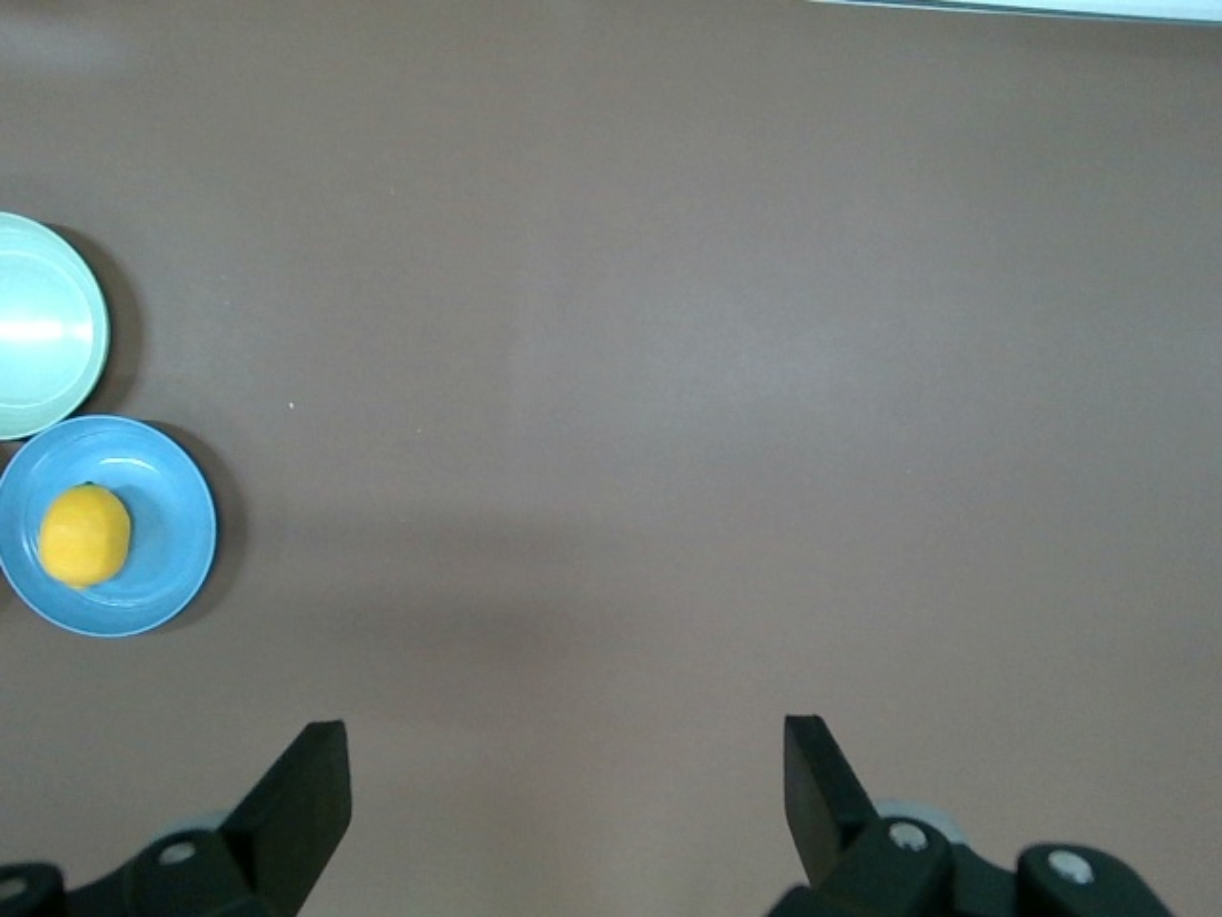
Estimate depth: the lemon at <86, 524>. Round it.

About 62 cm from the camera.

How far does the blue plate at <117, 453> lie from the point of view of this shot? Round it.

Maybe 66 cm.

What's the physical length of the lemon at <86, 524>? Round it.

About 9 cm.

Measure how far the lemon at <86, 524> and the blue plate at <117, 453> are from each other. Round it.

Estimated: 8 cm.

